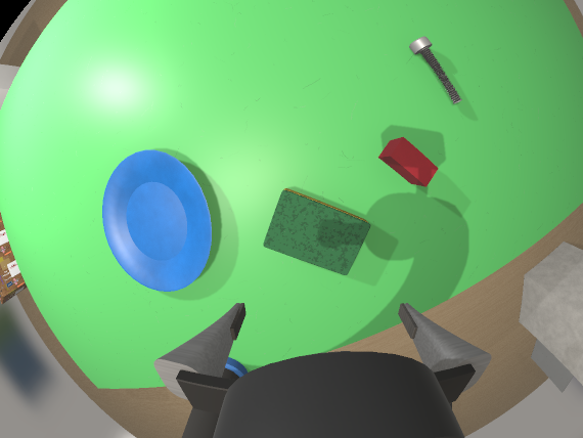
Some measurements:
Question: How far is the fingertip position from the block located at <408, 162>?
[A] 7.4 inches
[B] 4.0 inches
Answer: A

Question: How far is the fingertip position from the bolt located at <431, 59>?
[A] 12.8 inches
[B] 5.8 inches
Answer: A

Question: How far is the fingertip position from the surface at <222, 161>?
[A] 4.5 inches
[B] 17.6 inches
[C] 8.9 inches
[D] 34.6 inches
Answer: C

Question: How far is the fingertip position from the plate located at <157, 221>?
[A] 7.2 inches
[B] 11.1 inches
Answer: B

